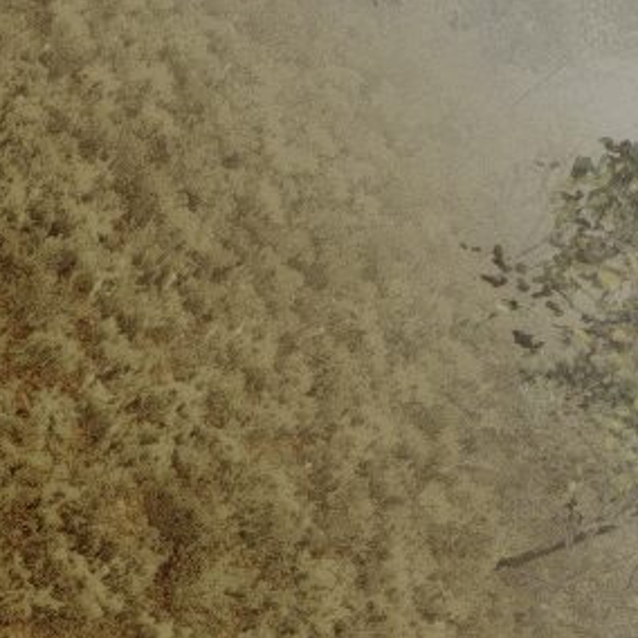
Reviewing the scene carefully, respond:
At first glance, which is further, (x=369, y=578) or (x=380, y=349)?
(x=380, y=349)

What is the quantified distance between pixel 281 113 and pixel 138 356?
6.56 meters

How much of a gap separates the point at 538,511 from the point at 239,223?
532 cm

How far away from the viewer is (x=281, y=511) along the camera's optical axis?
626 centimetres

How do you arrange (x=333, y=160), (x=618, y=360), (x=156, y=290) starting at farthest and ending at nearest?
1. (x=333, y=160)
2. (x=618, y=360)
3. (x=156, y=290)

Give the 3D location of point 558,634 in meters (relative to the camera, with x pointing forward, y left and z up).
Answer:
(8.84, -2.59, -3.56)

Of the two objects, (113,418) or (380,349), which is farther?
(380,349)

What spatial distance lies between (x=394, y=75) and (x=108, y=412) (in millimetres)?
13525

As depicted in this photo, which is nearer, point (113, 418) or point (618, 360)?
point (113, 418)

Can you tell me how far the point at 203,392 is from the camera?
6122mm

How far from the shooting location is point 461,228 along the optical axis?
1556 centimetres

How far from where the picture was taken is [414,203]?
559 inches

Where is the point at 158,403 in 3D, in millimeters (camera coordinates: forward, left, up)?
(5965, 1377, -718)

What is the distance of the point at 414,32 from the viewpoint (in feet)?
74.7

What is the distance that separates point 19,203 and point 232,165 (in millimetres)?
4332

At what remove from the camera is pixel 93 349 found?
6.08 metres

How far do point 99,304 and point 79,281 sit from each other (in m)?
0.47

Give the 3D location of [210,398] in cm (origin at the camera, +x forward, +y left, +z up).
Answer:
(689, 108, -77)

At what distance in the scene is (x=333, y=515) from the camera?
23.5 ft

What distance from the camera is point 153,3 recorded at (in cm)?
1001

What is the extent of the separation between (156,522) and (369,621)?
8.42 feet

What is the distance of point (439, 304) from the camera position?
11.6 m

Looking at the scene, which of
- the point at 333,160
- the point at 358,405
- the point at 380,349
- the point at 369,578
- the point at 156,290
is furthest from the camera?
the point at 333,160
